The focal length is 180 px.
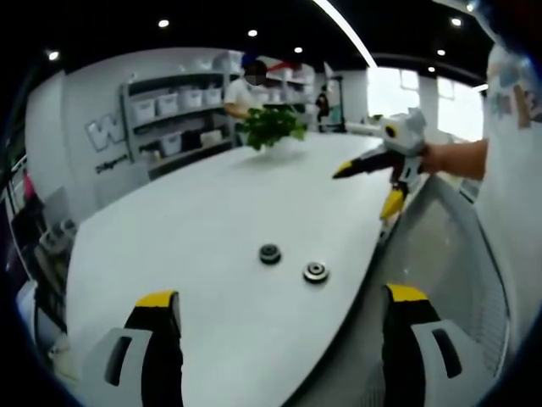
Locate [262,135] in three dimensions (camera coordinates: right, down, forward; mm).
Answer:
(-73, -372, 867)

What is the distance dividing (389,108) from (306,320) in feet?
17.506

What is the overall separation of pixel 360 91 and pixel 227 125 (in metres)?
3.846

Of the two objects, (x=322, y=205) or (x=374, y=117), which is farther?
(x=374, y=117)

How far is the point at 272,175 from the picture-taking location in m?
0.756

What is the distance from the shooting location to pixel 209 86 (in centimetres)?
224.2

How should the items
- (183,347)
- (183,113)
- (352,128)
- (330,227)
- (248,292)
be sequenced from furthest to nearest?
(352,128) > (183,113) > (330,227) > (248,292) > (183,347)

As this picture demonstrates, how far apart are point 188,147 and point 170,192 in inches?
71.30

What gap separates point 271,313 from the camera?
9.56 inches

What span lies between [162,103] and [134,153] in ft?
2.216

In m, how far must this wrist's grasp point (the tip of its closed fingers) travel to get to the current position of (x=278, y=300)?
0.172

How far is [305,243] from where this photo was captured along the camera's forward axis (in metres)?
0.373

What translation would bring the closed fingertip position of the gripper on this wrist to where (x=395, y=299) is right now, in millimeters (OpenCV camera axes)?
(62, -8, -42)

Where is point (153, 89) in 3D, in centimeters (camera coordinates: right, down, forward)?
(-167.0, -161.4, 162.1)

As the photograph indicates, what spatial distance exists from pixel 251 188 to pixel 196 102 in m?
2.001

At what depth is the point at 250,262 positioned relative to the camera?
1.120ft

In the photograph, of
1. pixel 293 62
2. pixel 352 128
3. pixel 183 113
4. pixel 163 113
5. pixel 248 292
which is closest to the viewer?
pixel 248 292

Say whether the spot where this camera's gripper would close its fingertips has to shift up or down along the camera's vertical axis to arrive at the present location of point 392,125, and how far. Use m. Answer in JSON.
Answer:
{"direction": "up", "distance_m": 0.189}

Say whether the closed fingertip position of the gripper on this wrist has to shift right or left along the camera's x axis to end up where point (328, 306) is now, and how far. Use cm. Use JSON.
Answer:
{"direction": "right", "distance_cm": 7.7}

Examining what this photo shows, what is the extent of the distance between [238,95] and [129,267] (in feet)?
5.230

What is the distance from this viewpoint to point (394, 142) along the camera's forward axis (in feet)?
0.789

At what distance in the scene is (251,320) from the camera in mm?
232

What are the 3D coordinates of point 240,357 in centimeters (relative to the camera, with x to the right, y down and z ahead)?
(-5.0, 20.3, 18.0)

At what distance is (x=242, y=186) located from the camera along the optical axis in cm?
68.4

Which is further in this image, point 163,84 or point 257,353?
point 163,84

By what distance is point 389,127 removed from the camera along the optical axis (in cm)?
22.8

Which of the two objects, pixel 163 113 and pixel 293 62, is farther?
pixel 293 62
